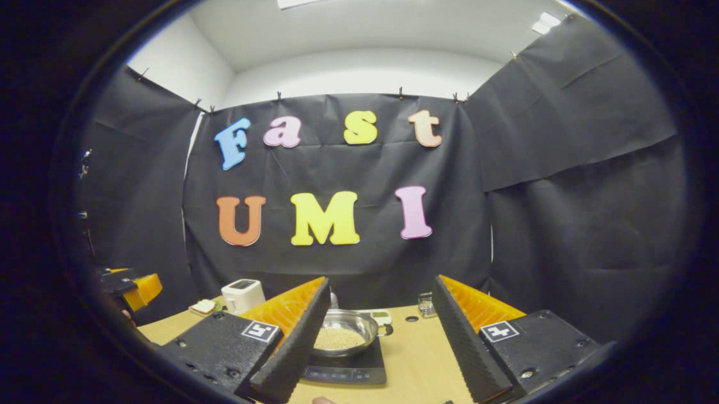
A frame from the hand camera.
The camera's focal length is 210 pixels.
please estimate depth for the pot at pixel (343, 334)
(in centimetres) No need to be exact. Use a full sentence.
From the lens, the pot at pixel (343, 334) is about 57 cm away.
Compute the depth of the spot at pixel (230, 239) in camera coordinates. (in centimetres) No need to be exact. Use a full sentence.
The range from the camera to the spot at pixel (230, 239) is 103 cm.
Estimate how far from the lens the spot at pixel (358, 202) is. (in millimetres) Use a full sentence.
The spot at pixel (358, 202) has a depth from the camera of 1110 mm.
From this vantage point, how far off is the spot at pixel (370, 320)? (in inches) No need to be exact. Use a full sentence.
The spot at pixel (370, 320) sits 22 in from the camera.
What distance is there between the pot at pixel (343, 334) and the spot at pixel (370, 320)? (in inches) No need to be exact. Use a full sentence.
The segment joining the pot at pixel (343, 334) and the spot at pixel (370, 320) has a length of 5 in.
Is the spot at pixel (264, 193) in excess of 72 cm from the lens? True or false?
True
